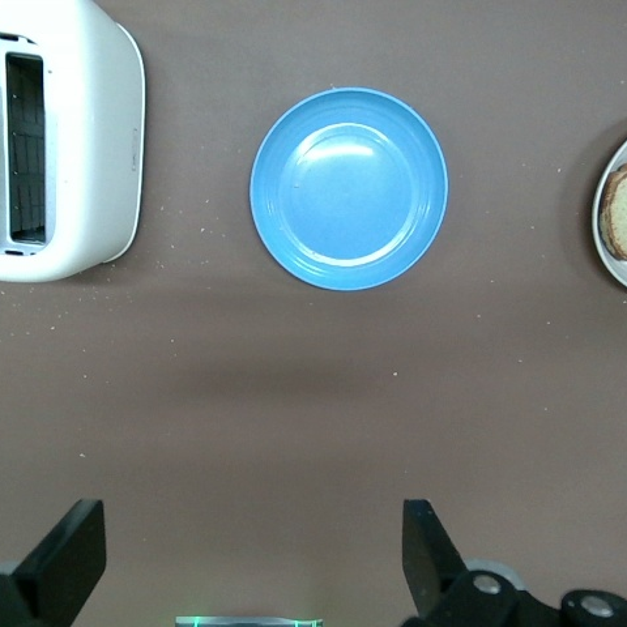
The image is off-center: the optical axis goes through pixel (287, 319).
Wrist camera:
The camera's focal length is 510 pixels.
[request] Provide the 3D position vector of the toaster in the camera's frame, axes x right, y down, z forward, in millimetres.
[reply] (-158, -172, 344)
